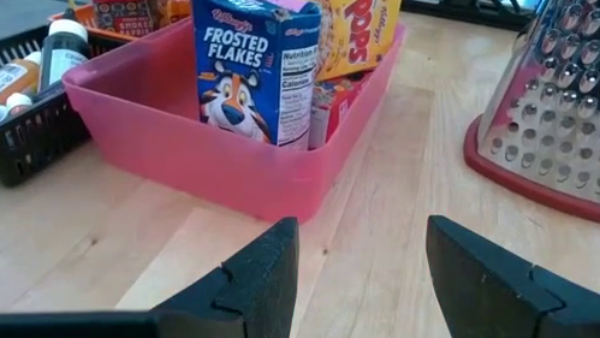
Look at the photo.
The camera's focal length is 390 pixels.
1. From where the camera sits, does the spot at pixel (381, 94) lie nearer than the spot at pixel (218, 302)? Yes or no?
No
2. How far from the camera would you say the spot at pixel (340, 35) is? Answer in mm.
306 millimetres
3. farther from camera: the spot at pixel (449, 135) or the spot at pixel (200, 176)?
The spot at pixel (449, 135)
4. please estimate depth for the spot at pixel (536, 164)
Answer in mm.
285 millimetres
5. Please tell me the depth of the spot at pixel (374, 105) as seen from the camera. Answer in mm.
377 millimetres
6. I'd like to know the distance between the spot at pixel (536, 164) and the spot at pixel (381, 94). Answer in mm.
169 millimetres
7. Length of the straight line joining the spot at pixel (200, 176) and the spot at pixel (218, 302)? Answer in mm.
205 millimetres
